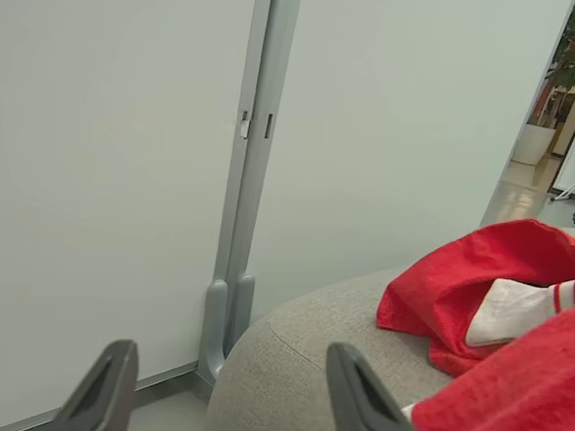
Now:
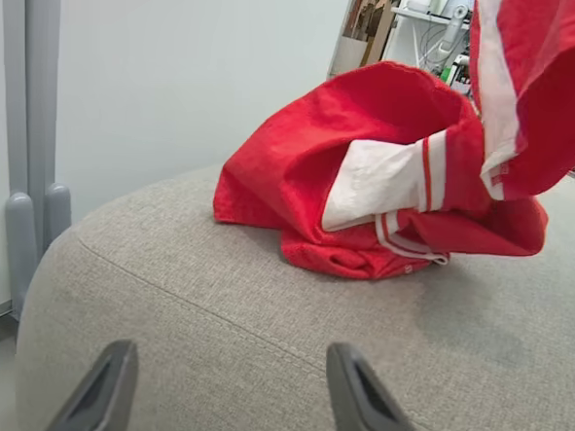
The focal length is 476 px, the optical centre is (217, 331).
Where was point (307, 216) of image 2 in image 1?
[453, 333]
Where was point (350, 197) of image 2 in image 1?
[491, 322]
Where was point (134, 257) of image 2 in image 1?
[311, 347]
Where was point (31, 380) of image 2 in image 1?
[218, 428]
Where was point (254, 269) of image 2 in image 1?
[405, 369]
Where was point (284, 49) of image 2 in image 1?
[456, 159]
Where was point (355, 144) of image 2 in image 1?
[498, 282]
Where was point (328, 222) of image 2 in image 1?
[470, 339]
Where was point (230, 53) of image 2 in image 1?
[403, 167]
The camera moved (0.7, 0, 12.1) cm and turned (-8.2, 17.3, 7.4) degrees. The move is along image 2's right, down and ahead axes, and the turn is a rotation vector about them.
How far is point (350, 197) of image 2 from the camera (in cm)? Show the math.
Match in image 1: (491, 322)
Lens distortion: small
Without the rotation = (491, 322) rotated by (8.2, -17.3, -7.4) degrees = (319, 234)
Disparity in y = 234 - 197 = 37 px
Pixels from centre = 234 - 331 = -97 px
Depth = (focal length × move down - pixels from centre × move ahead) / disparity = (476 × 0 - (-97) × 12.1) / 37 = (0 - (-1173.7)) / 37 = 1173.7 / 37 = 31.7 cm
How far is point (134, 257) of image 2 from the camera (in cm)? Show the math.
Match in image 1: (311, 347)
Lens distortion: small
Without the rotation = (311, 347) rotated by (8.2, -17.3, -7.4) degrees = (163, 276)
Disparity in x = 163 - 134 = 29 px
Pixels from centre = 163 - 217 = -54 px
Depth = (focal length × move right - pixels from centre × move ahead) / disparity = (476 × 0.7 - (-54) × 12.1) / 29 = (333.2 - (-653.4)) / 29 = 986.6 / 29 = 34.0 cm
